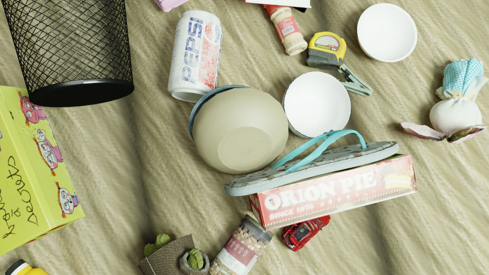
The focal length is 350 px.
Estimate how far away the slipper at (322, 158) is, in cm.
52.0
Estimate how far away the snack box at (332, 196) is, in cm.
54.8
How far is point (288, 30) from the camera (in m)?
0.60
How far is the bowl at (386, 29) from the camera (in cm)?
63.7
